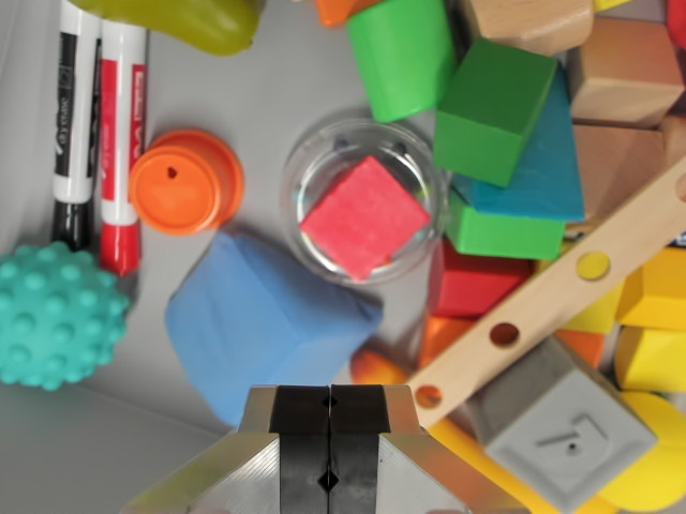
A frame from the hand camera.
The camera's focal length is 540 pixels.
Please compute the straight-line distance between point <256, 23> and point <108, 269>.
Options: 0.292 m | 0.139 m
-> 0.139 m
If I'm looking through this camera, how far away is point <615, 172>?
Options: 0.412 m | 0.247 m
-> 0.247 m
What's the camera-distance offset of point <56, 393> beyond point <256, 23>?
Options: 0.072 m | 0.110 m | 0.047 m
-> 0.047 m
Estimate depth: point <300, 81>.
Options: 0.640 m | 0.261 m | 0.166 m | 0.408 m
-> 0.261 m
